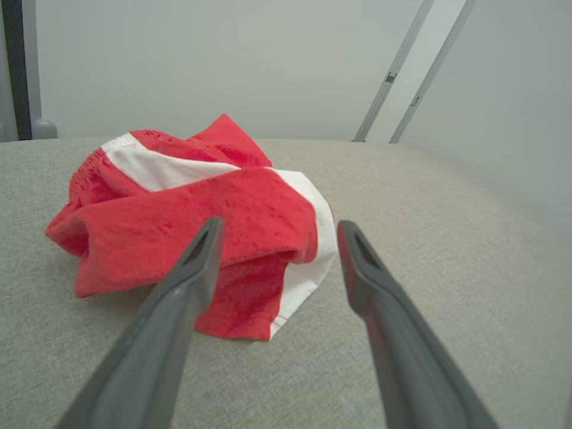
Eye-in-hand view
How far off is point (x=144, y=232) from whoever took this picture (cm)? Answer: 13.6
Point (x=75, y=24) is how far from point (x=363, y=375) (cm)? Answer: 65.2
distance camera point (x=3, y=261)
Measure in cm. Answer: 17.6
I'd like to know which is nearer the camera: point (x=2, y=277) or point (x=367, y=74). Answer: point (x=2, y=277)
